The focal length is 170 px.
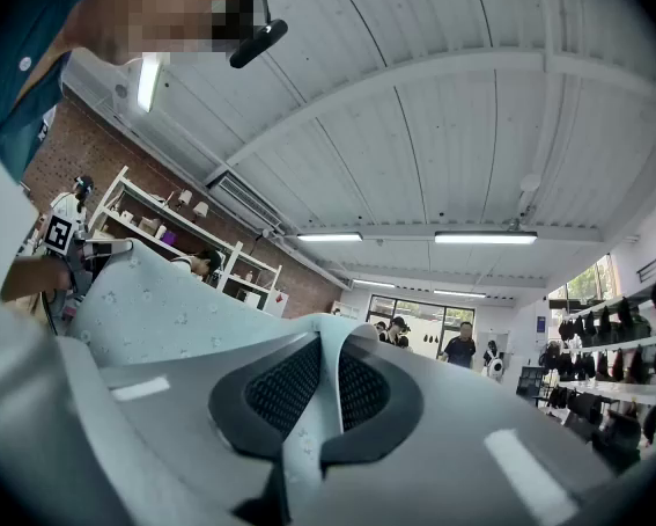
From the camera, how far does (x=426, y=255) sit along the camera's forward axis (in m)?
3.16

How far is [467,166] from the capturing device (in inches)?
49.57

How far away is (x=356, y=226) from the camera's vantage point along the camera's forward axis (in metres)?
2.92

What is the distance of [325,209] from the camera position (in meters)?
2.73

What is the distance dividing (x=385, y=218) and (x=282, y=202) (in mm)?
1758

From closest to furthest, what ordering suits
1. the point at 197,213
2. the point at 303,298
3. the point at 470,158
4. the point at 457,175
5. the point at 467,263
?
the point at 470,158 < the point at 457,175 < the point at 197,213 < the point at 467,263 < the point at 303,298

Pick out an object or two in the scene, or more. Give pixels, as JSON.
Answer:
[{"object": "tablecloth", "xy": [164, 306]}]

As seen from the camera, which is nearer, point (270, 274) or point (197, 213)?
point (197, 213)

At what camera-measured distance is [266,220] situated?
3088mm

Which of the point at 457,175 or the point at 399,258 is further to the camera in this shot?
the point at 399,258

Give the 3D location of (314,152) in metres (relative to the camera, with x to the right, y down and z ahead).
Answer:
(-0.152, -1.222, 1.719)

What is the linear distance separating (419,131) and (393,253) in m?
2.60

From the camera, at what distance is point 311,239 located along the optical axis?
10.091ft

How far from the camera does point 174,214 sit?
1.93 metres

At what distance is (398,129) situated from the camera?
3.953 ft

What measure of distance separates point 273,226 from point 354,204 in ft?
5.54

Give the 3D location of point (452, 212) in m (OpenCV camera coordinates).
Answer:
(1.591, -0.612, 1.896)

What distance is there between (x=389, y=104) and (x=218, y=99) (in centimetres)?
173.3
